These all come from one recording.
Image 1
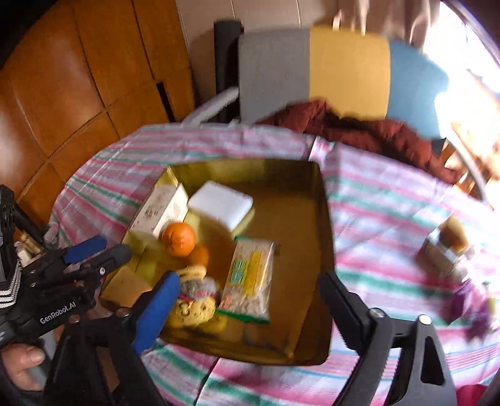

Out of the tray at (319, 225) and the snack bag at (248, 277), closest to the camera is the snack bag.
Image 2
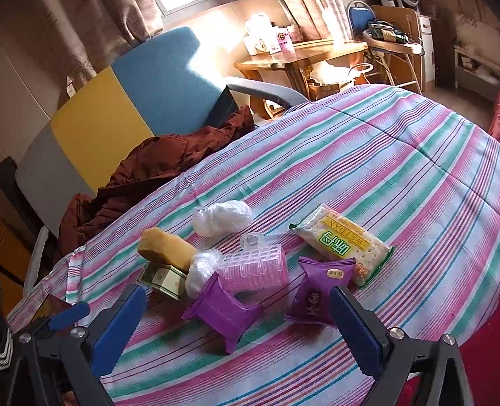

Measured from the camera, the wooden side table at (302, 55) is 29.3 in away.
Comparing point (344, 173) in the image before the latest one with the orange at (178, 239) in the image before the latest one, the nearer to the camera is the orange at (178, 239) in the image before the latest one.
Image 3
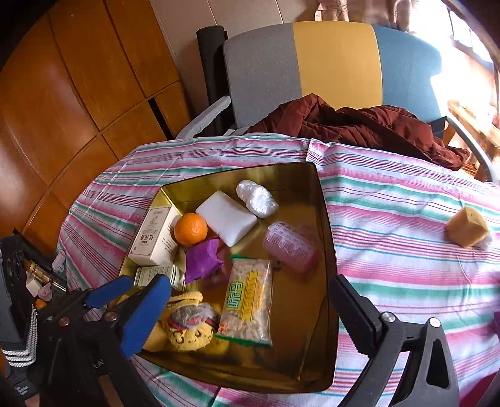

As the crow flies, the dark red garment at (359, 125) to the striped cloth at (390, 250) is 14.1 in.
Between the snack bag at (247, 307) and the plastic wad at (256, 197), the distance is 5.8 in.
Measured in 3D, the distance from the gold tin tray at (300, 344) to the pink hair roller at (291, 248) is 4.3 in.
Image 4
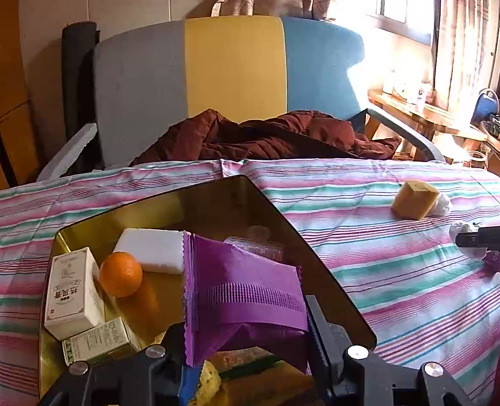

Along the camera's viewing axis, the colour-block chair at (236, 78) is 35.9 in out.
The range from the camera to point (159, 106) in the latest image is 36.0 in.
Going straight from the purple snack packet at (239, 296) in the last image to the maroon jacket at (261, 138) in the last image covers 23.0 in.
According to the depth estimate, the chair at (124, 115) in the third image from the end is 29.0 in from the camera.
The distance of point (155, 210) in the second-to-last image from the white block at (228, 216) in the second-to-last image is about 4.9 in.
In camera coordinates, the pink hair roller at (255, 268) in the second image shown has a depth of 7.8 in.
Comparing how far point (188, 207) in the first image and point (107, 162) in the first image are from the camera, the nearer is point (188, 207) in the first image.
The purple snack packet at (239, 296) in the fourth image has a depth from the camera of 3.3 in.
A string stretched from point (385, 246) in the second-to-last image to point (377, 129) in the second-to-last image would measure 13.5 in.
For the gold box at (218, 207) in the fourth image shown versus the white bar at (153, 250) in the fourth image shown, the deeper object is the gold box.
